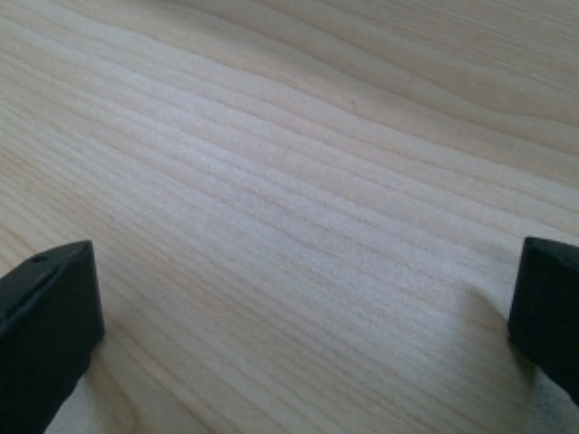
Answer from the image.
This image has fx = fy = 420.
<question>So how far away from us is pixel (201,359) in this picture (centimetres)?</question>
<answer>9.4 centimetres</answer>
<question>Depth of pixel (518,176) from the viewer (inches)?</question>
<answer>4.7 inches</answer>
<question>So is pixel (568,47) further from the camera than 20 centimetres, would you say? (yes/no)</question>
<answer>No</answer>
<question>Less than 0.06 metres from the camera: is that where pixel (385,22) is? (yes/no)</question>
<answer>No</answer>
